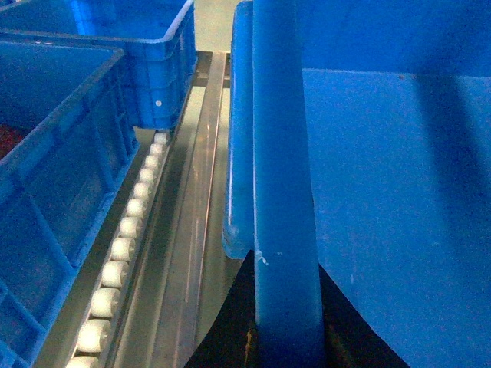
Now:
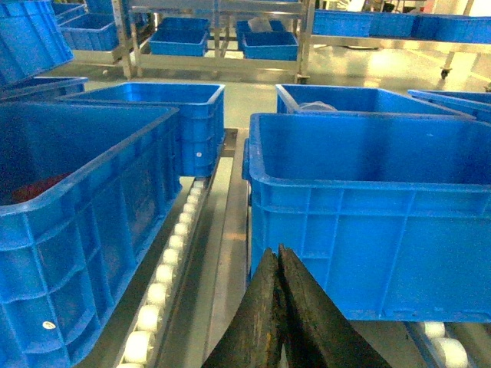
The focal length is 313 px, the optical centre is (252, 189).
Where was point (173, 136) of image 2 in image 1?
[119, 91]
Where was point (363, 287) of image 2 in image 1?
hidden
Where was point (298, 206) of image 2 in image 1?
hidden
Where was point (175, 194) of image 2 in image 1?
[129, 157]
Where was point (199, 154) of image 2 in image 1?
[158, 103]
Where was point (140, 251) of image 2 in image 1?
[82, 248]
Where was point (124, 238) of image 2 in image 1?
[53, 250]
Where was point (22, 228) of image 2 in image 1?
out of view
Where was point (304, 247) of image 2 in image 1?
hidden
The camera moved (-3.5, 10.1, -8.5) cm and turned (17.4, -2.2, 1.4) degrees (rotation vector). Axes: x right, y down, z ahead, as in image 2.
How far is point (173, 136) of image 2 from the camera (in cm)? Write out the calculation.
Same point in image 1: (119, 91)
Lens distortion: small
With the camera's turn undone = (119, 91) rotated by (-17.4, 2.2, -1.4) degrees = (137, 193)
Shift in y = 193 - 136 = 57 px
Pixels from centre = 193 - 189 = 4 px
Depth = (focal length * move down - pixels from centre * move ahead) / shift = (313 * 10.1 - 4 * (-8.5)) / 57 = (3161.3 - (-34)) / 57 = 3195.3 / 57 = 56.1 cm
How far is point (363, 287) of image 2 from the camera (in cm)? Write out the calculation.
Same point in image 1: hidden, so can't triangulate
Estimated depth: about 31.6 cm
